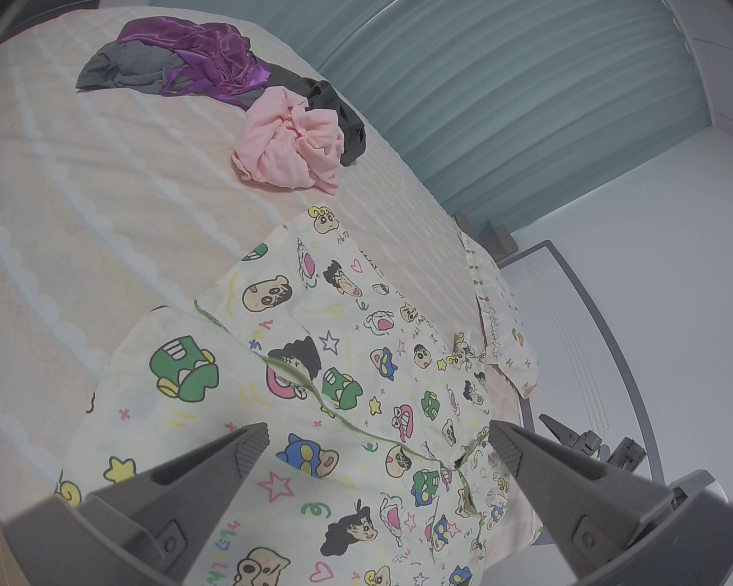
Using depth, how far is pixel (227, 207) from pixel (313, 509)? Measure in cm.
30.1 centimeters
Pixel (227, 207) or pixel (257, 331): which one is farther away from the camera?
Pixel (227, 207)
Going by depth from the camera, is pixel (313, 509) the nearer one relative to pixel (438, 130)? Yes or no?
Yes
